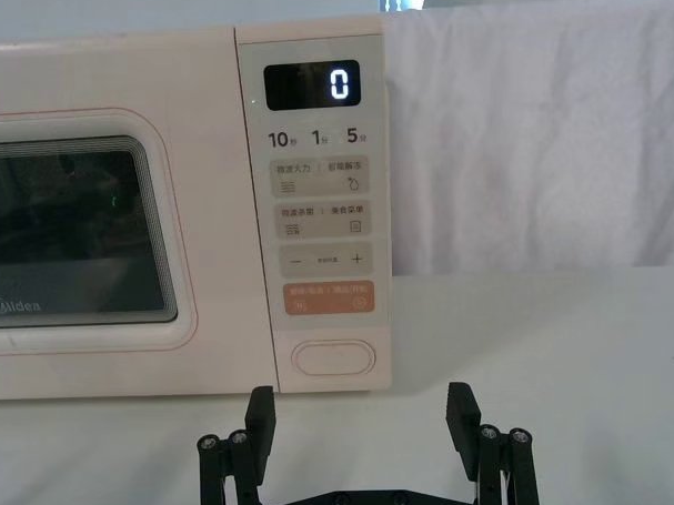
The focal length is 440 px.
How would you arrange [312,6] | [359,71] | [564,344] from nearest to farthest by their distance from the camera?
[359,71] → [564,344] → [312,6]

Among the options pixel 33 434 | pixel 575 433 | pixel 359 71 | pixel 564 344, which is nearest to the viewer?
pixel 359 71

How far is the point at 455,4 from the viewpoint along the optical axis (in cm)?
69.6

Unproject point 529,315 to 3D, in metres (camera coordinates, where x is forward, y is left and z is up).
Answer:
(0.420, -0.186, -0.061)

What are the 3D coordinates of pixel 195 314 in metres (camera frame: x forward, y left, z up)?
(0.293, 0.094, -0.042)

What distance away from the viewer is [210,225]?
272mm

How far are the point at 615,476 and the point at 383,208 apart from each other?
20.6 cm

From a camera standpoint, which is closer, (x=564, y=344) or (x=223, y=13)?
(x=564, y=344)

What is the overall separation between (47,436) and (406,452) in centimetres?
24.6

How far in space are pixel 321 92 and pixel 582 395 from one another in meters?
0.28

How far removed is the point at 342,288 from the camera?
0.926 ft

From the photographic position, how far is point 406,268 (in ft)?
2.04

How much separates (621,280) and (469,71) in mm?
299

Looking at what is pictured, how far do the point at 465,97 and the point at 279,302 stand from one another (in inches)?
15.42

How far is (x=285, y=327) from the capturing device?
0.29 m

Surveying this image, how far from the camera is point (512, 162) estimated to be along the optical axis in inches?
22.22

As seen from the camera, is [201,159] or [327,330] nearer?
[201,159]

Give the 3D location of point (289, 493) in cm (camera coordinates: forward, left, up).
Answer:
(25.0, 2.7, -13.8)

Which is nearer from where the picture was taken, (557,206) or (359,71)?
(359,71)

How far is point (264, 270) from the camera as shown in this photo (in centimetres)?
28.0

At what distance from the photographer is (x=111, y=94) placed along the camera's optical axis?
24.6cm

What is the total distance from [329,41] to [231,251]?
136mm

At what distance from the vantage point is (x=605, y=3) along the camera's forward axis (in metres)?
0.50
